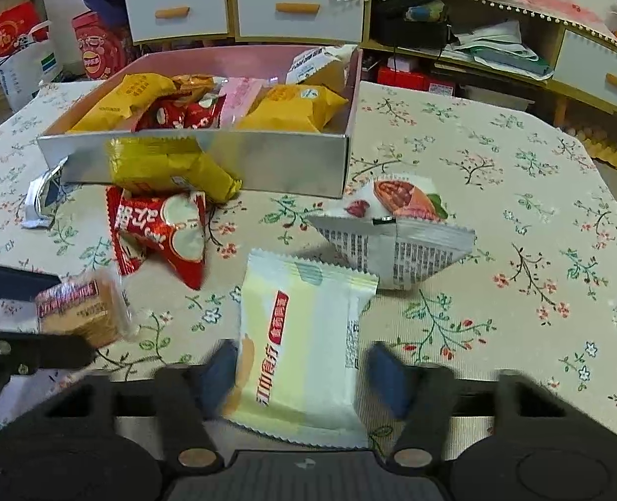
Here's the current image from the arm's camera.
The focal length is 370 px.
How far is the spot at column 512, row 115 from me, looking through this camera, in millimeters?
347 millimeters
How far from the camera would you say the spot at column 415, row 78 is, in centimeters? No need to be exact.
92 centimeters
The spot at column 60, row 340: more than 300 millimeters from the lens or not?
no
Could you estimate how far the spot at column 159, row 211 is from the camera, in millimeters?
177 millimeters
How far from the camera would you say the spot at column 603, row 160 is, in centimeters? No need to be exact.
89 centimeters
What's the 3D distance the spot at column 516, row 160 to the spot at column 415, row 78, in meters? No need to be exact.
0.76 meters
